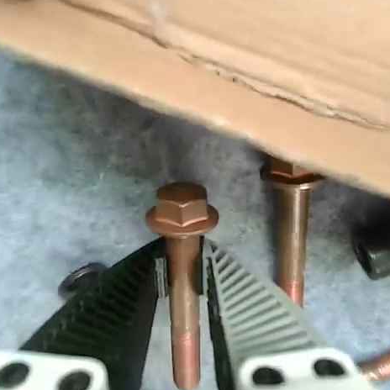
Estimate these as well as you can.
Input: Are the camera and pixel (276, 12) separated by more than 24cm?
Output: No
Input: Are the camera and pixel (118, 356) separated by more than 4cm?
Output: Yes
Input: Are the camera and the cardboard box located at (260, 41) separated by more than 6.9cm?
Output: Yes
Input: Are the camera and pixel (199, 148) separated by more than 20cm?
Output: No
